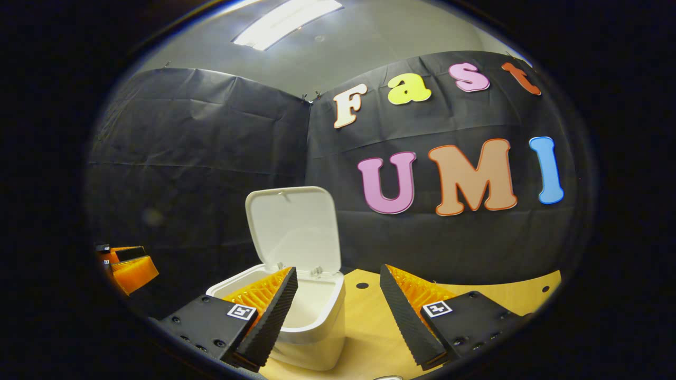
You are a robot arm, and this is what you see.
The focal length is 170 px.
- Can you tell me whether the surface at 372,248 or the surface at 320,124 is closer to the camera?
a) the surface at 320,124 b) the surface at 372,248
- b
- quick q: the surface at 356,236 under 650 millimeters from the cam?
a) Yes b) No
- b
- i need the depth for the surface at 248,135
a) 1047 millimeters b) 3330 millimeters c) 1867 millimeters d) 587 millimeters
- a
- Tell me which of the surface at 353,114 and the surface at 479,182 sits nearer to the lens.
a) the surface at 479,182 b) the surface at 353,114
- a
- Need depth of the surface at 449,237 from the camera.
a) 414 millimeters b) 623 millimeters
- b
